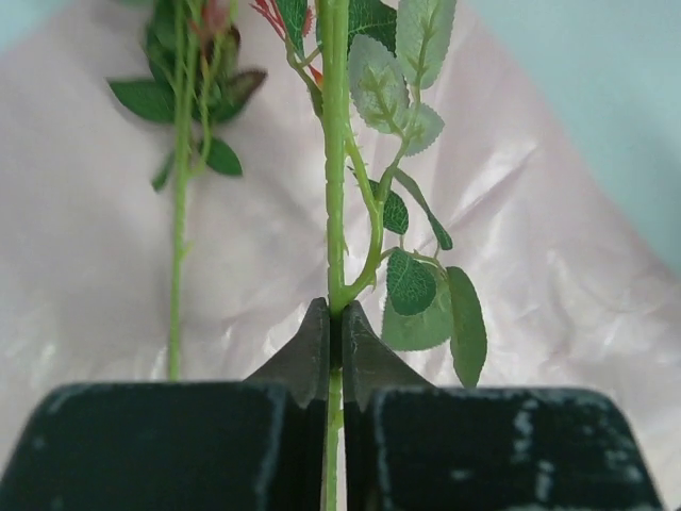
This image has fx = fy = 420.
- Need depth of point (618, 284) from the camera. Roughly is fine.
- 0.29 m
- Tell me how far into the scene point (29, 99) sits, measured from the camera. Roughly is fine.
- 0.25 m
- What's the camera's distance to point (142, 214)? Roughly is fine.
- 0.26 m
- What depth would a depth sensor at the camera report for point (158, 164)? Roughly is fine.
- 0.26 m
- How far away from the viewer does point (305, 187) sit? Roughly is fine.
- 0.27 m
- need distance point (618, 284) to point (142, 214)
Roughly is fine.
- 0.32 m
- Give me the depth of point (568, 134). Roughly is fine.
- 0.28 m
